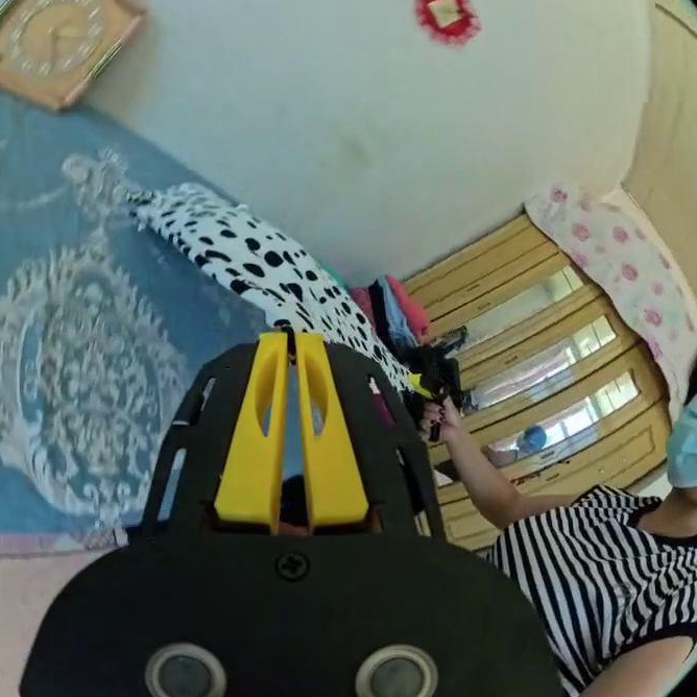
Q1. From the camera's viewpoint, is the point at column 353, row 186 closer in than the point at column 98, row 119? Yes or no?
A1. No

Q2. Let me know the depth of the point at column 392, row 312. In cm, please. Round it. Spell it out.
A2. One hundred eighty-six centimetres

Q3. In this picture, how far from the camera is the point at column 94, row 165 (cm)? Round it. Spell it out.
A3. Forty-nine centimetres

Q4. farther from camera: the point at column 320, row 511 or the point at column 423, row 191?
A4. The point at column 423, row 191

Q5. Measure the straight-line distance from the point at column 392, row 312 to the point at column 98, row 119. In cm, please. Round it. Spell it out.
A5. One hundred seventy-eight centimetres

Q6. More than 40 centimetres between the camera and the point at column 213, row 150? Yes or no?
A6. Yes

